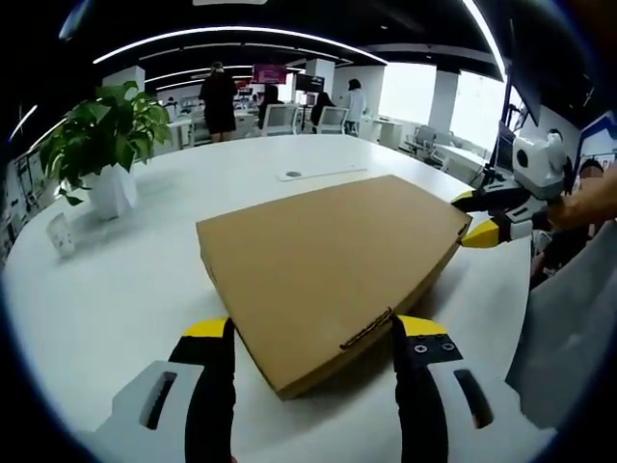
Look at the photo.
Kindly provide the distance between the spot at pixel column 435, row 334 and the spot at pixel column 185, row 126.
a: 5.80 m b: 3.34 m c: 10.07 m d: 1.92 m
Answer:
b
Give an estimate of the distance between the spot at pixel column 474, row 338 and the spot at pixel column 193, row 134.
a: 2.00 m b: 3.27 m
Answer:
b
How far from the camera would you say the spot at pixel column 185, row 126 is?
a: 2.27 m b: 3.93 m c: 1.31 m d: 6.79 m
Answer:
a
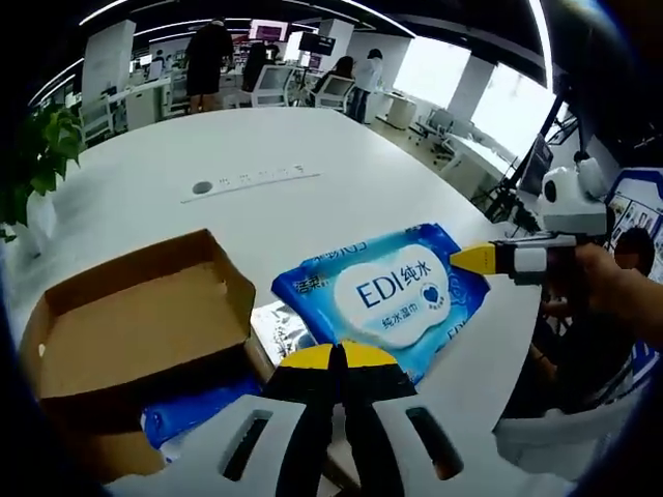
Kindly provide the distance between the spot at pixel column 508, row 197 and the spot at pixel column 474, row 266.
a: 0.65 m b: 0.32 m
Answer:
a
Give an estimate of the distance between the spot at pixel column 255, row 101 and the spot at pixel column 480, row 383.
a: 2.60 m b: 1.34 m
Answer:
a
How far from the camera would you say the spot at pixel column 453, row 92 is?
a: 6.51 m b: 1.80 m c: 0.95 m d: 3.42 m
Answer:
d
